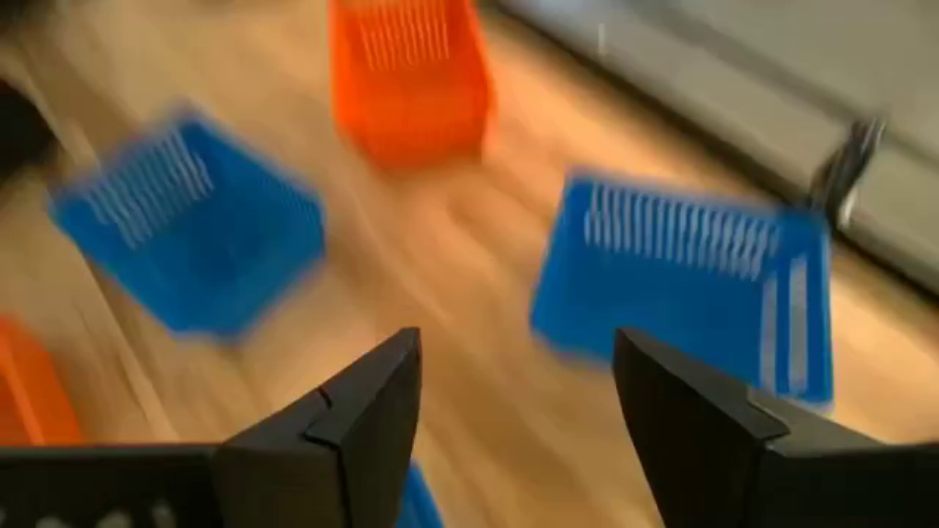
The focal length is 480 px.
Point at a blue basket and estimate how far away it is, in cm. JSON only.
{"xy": [187, 217], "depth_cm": 35.2}
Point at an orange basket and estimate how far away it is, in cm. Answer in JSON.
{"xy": [413, 85], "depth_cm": 41.0}
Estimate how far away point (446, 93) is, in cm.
40.4
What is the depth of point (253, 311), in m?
0.30
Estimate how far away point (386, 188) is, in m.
0.36
